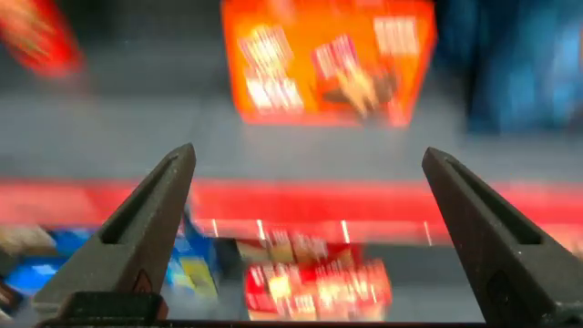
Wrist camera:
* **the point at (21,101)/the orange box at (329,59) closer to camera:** the orange box at (329,59)
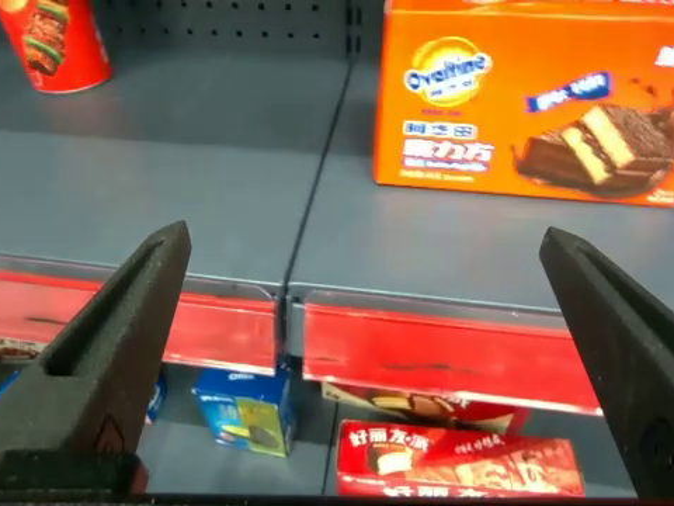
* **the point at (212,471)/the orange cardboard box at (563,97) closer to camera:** the orange cardboard box at (563,97)
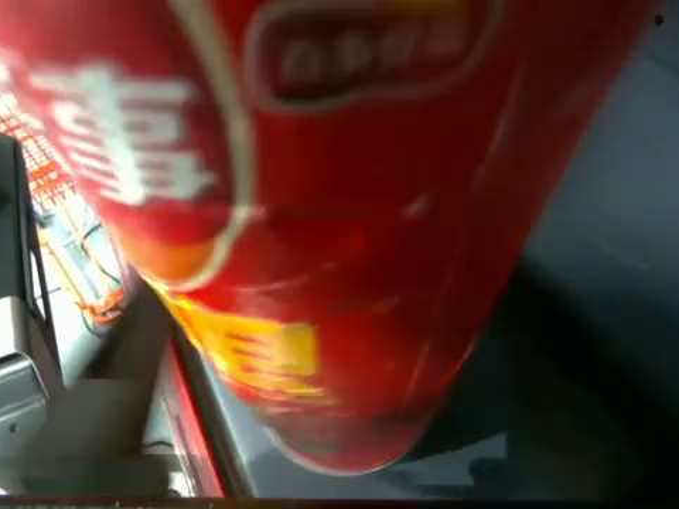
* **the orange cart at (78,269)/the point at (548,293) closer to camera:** the point at (548,293)
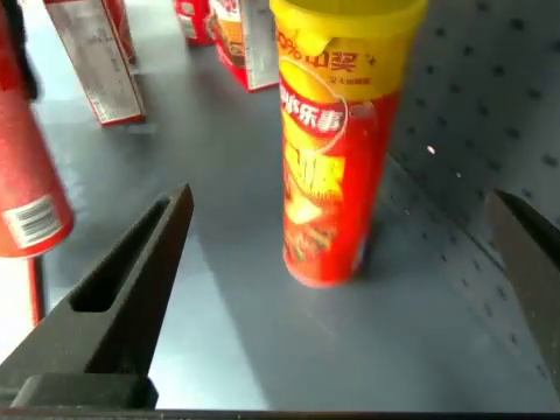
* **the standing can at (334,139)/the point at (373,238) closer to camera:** the standing can at (334,139)
